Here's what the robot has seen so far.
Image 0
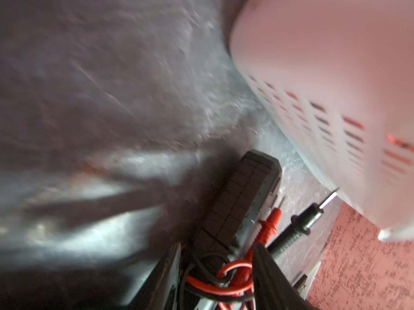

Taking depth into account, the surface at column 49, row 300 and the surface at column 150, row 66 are 121 millimeters apart.
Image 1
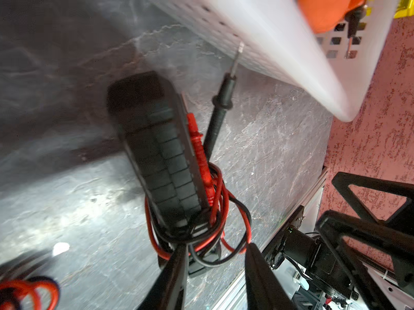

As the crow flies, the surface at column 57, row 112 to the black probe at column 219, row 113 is 89 millimeters.
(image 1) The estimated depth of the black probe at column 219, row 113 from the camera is 99 millimeters.
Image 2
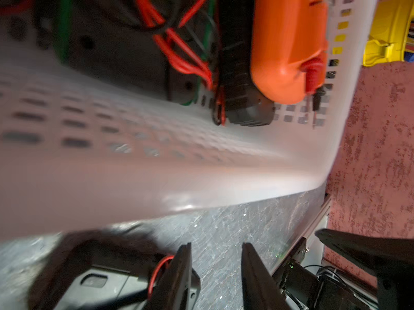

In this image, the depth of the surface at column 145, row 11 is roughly 82 millimeters.
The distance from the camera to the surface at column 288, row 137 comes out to 168 millimeters.
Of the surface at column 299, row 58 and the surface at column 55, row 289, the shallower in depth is the surface at column 299, row 58.
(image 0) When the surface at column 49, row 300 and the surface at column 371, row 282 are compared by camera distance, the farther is the surface at column 371, row 282.
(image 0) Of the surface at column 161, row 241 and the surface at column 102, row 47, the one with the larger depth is the surface at column 161, row 241.
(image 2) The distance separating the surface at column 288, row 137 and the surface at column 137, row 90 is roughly 139 millimeters.
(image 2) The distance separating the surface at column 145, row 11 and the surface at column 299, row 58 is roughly 85 millimeters.
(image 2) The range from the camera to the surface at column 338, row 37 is 149 millimeters.
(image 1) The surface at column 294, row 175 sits 385 millimeters from the camera.
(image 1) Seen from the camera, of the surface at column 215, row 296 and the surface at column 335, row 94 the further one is the surface at column 215, row 296.
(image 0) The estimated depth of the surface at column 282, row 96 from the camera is 87 millimeters.
